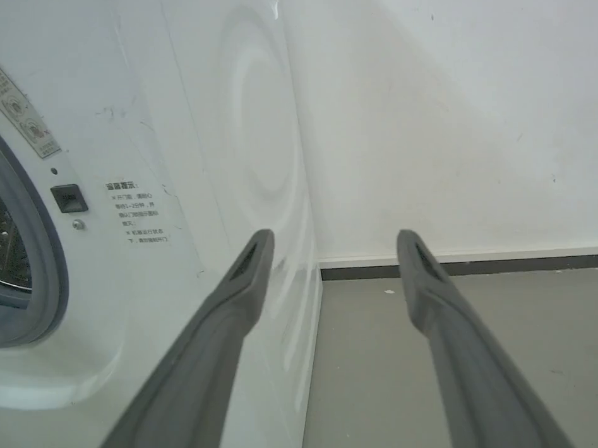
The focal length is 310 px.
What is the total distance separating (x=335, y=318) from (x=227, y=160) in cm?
55.0

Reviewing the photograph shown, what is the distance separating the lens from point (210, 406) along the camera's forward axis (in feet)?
0.21

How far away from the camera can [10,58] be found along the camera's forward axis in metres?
0.19

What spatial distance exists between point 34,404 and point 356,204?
25.31 inches

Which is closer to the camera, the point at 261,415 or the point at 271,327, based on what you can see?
the point at 261,415

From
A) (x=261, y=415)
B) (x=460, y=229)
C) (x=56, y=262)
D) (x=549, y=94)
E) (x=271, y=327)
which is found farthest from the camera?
(x=460, y=229)

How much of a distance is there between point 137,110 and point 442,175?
65.3 cm

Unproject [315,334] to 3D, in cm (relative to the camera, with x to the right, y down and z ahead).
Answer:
(3.6, 24.4, 68.5)

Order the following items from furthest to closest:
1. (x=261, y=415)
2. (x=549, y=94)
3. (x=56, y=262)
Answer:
(x=549, y=94) → (x=261, y=415) → (x=56, y=262)

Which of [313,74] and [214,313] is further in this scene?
[313,74]

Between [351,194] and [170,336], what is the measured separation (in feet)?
1.79

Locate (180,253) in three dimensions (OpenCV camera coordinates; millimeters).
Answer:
(-86, 22, 234)

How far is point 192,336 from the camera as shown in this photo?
72mm

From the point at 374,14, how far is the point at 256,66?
12.79 inches

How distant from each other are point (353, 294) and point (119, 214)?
664 millimetres

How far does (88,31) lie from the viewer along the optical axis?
173 mm

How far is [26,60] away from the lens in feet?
0.61

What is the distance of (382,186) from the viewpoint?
2.360 feet

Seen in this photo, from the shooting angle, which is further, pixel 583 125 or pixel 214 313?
pixel 583 125

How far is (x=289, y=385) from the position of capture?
0.45m

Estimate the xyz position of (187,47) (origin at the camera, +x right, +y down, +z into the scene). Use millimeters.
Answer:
(-84, -134, 239)

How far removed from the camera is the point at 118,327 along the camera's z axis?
1.024ft

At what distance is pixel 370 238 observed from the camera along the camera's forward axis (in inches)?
31.03
